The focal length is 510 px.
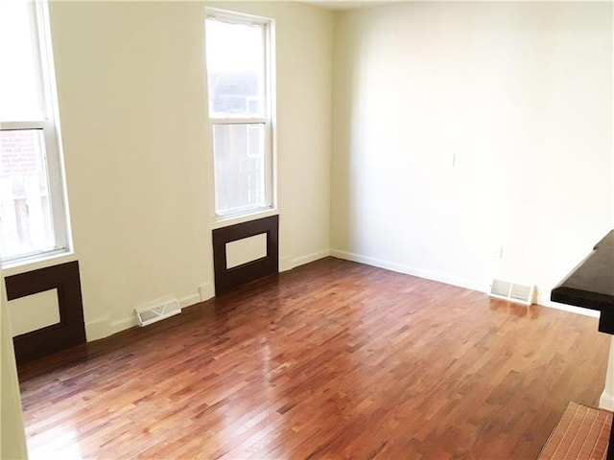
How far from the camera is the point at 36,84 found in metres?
3.05

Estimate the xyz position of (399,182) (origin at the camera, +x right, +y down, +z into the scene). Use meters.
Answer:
(0.89, -0.45, 4.83)

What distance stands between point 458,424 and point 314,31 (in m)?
3.70

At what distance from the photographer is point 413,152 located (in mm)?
4672

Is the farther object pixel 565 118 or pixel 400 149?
pixel 400 149

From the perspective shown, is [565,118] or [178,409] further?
[565,118]

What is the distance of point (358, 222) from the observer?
5.22 meters

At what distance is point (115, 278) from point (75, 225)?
19.2 inches

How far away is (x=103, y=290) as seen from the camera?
3479mm

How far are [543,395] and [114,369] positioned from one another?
98.4 inches

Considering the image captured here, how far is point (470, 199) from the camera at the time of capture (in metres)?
4.40

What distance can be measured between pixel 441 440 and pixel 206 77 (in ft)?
9.82

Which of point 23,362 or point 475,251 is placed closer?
point 23,362

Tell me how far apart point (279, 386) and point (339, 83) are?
10.7 feet

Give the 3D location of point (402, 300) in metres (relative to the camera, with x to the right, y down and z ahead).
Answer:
(0.80, 0.59, 4.21)

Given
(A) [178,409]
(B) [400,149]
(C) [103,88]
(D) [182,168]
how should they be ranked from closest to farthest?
(A) [178,409], (C) [103,88], (D) [182,168], (B) [400,149]

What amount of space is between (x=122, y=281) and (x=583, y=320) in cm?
342

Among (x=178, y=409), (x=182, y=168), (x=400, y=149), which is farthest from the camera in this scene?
(x=400, y=149)

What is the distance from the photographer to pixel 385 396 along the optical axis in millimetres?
2793

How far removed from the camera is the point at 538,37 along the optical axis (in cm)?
384

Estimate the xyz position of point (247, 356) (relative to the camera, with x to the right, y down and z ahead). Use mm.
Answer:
(-379, 809, 3240)

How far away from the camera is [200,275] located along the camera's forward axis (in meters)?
4.14

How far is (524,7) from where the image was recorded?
12.7 feet
